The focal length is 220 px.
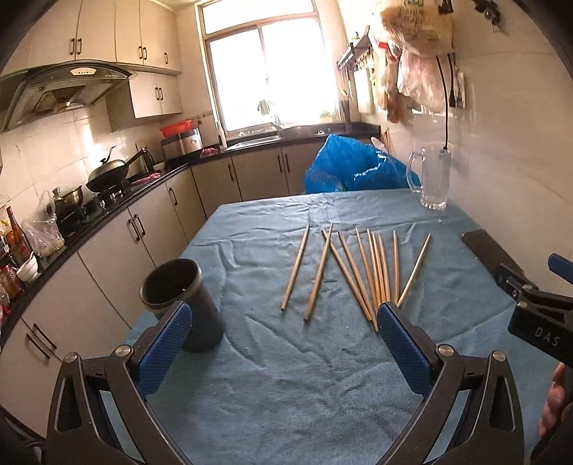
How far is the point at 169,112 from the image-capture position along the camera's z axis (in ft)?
5.118

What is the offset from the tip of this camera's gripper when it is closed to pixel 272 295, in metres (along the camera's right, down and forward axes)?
(-0.019, 0.050, 0.193)

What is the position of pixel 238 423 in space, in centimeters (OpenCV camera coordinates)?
(-4.7, 18.8, 16.2)

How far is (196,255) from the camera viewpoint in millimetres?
448

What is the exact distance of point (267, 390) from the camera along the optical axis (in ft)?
0.644

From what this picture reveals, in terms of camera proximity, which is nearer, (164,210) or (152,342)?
(152,342)

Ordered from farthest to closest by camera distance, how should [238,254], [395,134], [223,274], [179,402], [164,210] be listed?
[164,210] > [395,134] > [238,254] > [223,274] > [179,402]

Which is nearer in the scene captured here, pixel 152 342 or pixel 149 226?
pixel 152 342

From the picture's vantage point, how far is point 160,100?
4.605ft

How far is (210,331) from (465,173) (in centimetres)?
79.7

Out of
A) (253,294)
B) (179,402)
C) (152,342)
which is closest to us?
(152,342)

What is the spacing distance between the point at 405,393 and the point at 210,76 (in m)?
2.453

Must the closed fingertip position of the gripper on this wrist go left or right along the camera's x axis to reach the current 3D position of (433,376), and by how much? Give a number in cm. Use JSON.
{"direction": "right", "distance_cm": 5.3}

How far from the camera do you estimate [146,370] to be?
0.195 ft

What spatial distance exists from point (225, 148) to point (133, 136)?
2.940ft

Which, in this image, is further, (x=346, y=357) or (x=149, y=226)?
(x=149, y=226)

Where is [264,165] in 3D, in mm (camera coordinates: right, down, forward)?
(-144, -531, 1517)

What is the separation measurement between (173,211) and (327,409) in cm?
144.8

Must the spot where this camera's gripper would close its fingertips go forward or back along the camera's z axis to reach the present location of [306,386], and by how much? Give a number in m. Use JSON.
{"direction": "forward", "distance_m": 0.065}

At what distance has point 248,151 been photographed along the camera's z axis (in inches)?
57.98

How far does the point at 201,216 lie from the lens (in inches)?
67.77

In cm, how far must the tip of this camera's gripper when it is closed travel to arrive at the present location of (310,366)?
14.1

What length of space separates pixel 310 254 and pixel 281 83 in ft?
6.483

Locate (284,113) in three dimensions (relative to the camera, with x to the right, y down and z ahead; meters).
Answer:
(-0.006, -1.201, 1.851)

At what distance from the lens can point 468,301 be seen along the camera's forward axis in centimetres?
23.1

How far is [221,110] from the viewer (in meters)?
1.870

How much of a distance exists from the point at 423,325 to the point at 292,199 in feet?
1.598
